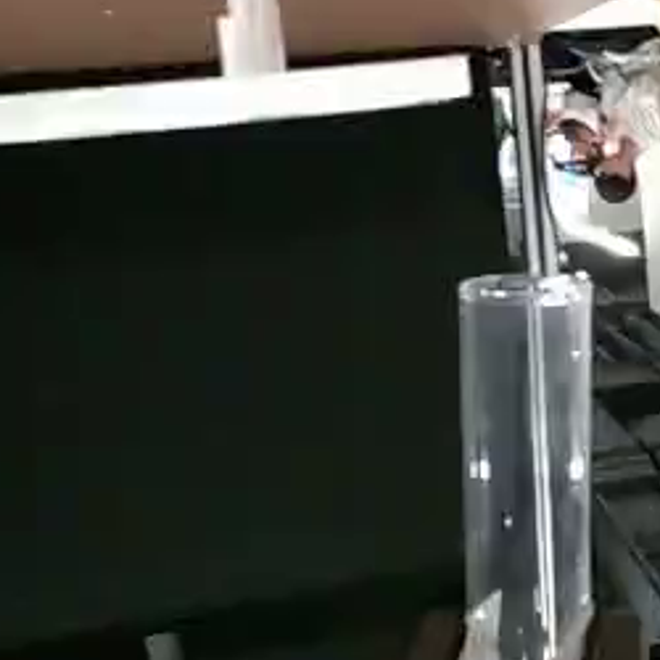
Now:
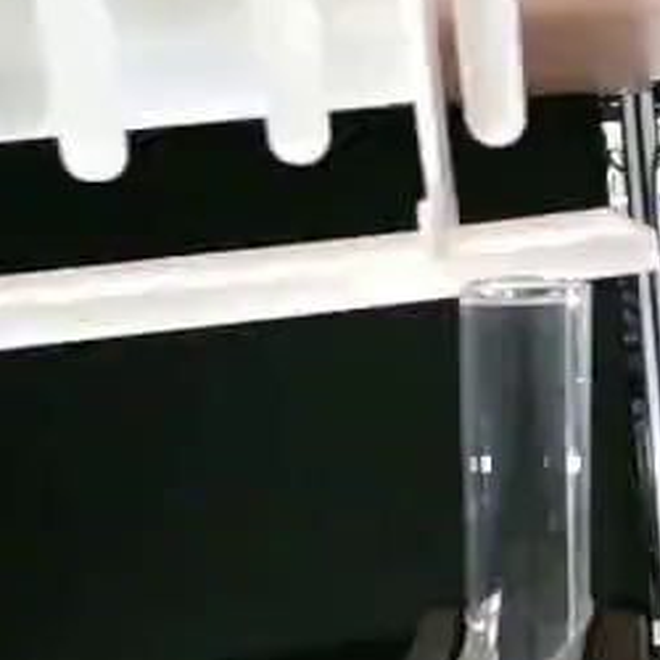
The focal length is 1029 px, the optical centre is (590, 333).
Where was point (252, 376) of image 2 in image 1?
[124, 334]
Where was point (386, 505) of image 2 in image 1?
[269, 466]
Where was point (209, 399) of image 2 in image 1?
[79, 359]
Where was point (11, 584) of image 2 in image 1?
out of view
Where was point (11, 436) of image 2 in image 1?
out of view
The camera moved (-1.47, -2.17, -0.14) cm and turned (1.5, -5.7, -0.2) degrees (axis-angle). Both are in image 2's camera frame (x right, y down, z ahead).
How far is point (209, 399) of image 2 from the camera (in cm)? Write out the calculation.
In image 1: (79, 359)
Lens distortion: small
Without the rotation = (79, 359) rotated by (-1.5, 5.7, 0.2) degrees = (200, 383)
Disparity in y = 383 - 399 = -16 px
Pixels from centre = 383 - 333 = 50 px
Depth = (focal length * move down - pixels from centre * move ahead) / disparity = (1029 * (-2.17) - 50 * (-0.14)) / (-16) = (-2232.93 - (-7)) / (-16) = -2225.93 / (-16) = 139.1 cm
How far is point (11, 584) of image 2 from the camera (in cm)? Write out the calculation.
In image 1: out of view, so can't triangulate
Depth by eye ~ 136.0 cm
